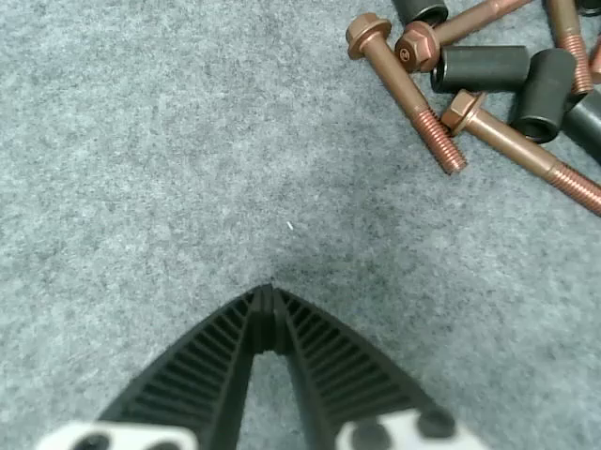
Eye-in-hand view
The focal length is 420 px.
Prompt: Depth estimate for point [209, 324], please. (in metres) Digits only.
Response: 0.108

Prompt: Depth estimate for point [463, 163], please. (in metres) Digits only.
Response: 0.164

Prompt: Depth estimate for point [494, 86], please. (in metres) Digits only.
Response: 0.172

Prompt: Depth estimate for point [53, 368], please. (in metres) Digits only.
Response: 0.149

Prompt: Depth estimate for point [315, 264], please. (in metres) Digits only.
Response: 0.161

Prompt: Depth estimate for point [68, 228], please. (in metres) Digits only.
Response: 0.164

